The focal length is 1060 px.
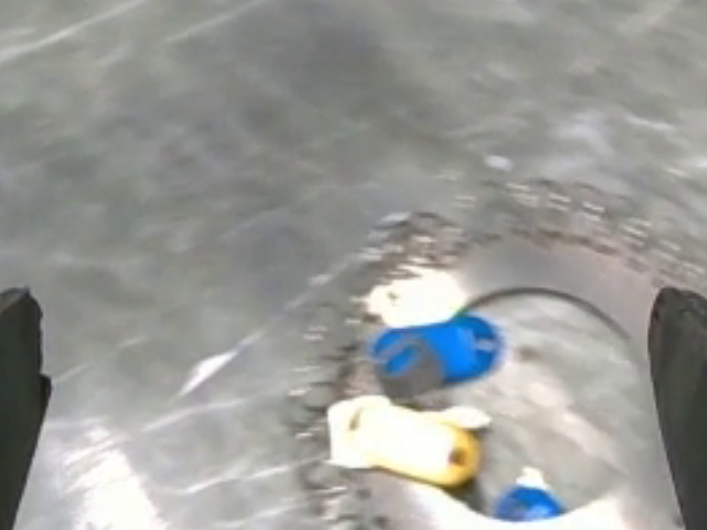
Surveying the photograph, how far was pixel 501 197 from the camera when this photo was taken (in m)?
0.415

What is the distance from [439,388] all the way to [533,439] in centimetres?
3.9

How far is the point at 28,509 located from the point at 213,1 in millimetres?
233

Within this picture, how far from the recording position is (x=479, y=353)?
15.39 inches

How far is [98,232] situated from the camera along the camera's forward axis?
44.8cm

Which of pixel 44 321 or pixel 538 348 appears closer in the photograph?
pixel 538 348

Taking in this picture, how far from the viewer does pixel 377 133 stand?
437 mm

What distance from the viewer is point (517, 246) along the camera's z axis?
40.6cm

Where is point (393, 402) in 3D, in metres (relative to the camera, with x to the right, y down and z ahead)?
(0.015, 0.050, 0.394)

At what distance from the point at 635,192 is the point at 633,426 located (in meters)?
0.091

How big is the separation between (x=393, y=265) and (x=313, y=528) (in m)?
0.103

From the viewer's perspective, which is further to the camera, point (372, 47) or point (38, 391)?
point (372, 47)

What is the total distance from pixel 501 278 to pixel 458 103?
0.079 meters

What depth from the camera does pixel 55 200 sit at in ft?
1.506

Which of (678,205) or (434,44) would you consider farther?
(434,44)

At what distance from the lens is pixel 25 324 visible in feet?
0.476

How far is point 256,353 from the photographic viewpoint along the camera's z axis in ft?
1.353

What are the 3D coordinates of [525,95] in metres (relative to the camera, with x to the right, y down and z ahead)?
(0.071, -0.070, 0.429)

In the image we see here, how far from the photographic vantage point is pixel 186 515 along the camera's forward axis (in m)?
0.395

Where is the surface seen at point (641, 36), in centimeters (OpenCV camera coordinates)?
(11.9, -9.5, 42.8)

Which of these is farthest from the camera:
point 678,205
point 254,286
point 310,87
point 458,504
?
point 310,87

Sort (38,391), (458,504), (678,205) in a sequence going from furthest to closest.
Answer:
(678,205) → (458,504) → (38,391)

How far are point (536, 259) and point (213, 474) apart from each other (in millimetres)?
145
